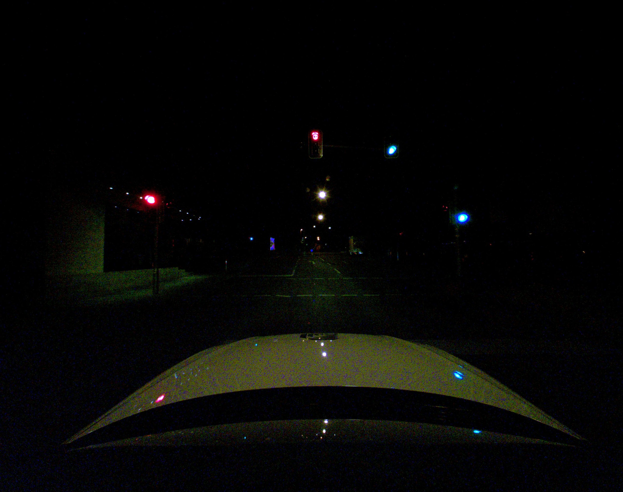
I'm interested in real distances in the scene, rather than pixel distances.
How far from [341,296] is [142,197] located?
282 inches

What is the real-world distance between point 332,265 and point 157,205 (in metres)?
13.9

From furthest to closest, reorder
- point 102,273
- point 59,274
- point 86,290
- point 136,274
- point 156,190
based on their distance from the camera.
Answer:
point 156,190
point 136,274
point 102,273
point 86,290
point 59,274

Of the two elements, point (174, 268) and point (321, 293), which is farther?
point (174, 268)

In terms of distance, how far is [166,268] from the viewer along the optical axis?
34.0ft

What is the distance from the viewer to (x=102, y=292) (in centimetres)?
727

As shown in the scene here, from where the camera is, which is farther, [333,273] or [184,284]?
[333,273]

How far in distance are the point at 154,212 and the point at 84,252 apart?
211 centimetres

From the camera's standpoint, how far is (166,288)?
8.49m

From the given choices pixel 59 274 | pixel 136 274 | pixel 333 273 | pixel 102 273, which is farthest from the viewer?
pixel 333 273

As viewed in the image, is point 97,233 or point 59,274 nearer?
point 59,274

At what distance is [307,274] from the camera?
13048mm

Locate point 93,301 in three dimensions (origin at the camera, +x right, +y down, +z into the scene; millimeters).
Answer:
(-6223, 1565, 6514)

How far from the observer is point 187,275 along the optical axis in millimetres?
11762

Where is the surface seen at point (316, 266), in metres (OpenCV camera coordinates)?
(0.08, 1.67, 17.73)

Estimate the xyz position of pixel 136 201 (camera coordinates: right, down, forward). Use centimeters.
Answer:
(-639, -152, 829)

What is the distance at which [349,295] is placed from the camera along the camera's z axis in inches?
285

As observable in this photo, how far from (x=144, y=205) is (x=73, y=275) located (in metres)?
3.43

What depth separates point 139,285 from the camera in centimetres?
876

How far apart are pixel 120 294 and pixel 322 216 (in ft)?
141

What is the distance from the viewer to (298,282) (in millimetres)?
10254

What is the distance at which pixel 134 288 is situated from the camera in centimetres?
843

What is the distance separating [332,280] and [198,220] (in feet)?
25.1
